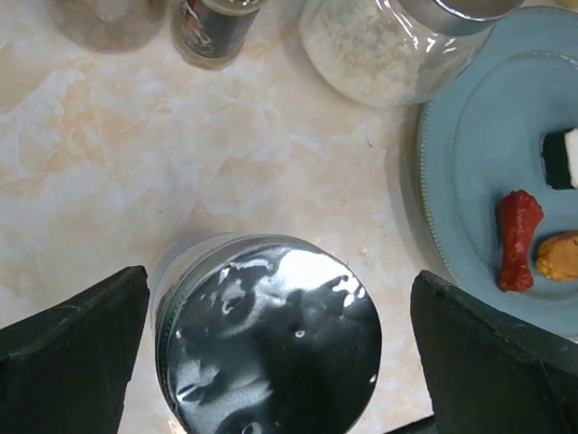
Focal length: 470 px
The camera is separated from the surface at (x=11, y=276) by 22.6 cm.
Straight-line distance, the surface at (x=108, y=140) to the surface at (x=205, y=18): 8.4 cm.
Seen from the camera, the surface at (x=282, y=63) lies at a depth of 27.4 cm.
In terms of distance to the camera, between the surface at (x=205, y=18) and the surface at (x=108, y=140) the larger belongs to the surface at (x=108, y=140).
The camera depth at the surface at (x=305, y=410) is 11.5 cm.
Comparing the surface at (x=189, y=231) and the surface at (x=76, y=404), the more distant object is the surface at (x=189, y=231).
